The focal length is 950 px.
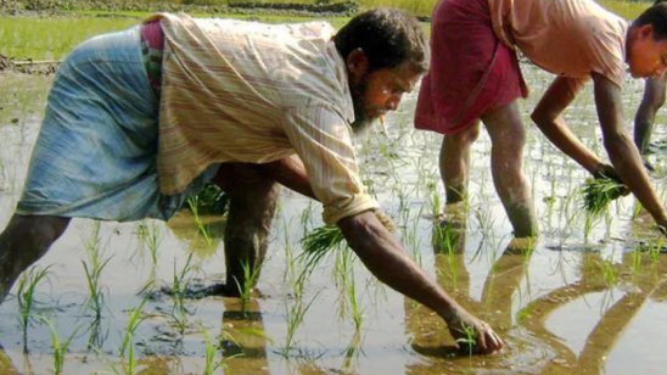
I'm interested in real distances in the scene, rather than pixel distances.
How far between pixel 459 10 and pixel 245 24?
1.53 metres

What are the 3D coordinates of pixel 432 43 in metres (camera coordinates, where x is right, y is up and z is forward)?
(0.45, 0.65, 4.24)

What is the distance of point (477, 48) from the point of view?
405 cm

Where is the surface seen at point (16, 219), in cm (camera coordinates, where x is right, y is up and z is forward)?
(-88, -9, 265)

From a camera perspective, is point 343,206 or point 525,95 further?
point 525,95

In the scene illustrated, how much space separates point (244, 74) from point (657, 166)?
14.2 feet

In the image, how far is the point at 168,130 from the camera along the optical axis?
2850 mm

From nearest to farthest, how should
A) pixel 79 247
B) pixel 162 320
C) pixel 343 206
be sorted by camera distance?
pixel 343 206, pixel 162 320, pixel 79 247

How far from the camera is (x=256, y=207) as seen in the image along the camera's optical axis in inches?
131

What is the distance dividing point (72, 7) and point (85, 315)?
53.9ft

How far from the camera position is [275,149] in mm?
2928

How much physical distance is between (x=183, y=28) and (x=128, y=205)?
1.84 feet

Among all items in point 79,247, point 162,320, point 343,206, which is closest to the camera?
point 343,206

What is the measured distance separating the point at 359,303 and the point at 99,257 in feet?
3.50

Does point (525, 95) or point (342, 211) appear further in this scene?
point (525, 95)

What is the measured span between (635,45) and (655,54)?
0.11m

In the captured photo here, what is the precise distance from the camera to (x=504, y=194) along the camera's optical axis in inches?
164

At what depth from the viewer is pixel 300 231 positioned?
430 centimetres

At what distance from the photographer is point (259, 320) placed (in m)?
3.21

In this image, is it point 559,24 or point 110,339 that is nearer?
point 110,339

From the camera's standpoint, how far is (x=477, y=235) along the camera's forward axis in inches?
177

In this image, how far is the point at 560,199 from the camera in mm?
5279

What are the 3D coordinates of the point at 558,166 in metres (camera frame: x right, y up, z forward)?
(1.47, 0.14, 6.15)
